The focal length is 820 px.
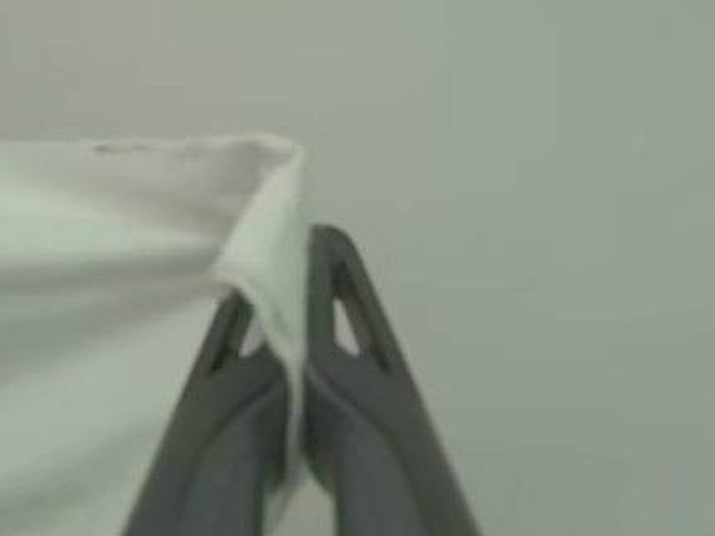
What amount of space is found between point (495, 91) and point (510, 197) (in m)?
0.04

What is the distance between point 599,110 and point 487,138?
39 mm

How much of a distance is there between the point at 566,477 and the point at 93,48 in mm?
242

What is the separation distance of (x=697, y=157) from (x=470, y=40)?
0.09 metres

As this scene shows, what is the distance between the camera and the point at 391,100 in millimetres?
271

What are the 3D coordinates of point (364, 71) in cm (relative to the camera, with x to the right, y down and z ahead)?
(0.2, -6.6, 26.7)

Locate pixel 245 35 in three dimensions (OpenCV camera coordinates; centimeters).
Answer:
(-3.6, -7.6, 25.9)

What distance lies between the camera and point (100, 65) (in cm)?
25.8

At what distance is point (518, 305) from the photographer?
1.001 feet

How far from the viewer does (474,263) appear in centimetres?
29.7

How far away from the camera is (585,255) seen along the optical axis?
30.0 centimetres

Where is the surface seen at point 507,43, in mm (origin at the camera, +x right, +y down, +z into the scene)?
(49, -74, 268)

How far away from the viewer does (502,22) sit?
265mm

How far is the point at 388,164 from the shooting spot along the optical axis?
280 millimetres

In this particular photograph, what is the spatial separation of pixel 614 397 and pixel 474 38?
0.491 ft

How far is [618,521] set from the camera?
347 millimetres

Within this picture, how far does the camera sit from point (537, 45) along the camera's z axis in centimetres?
26.9
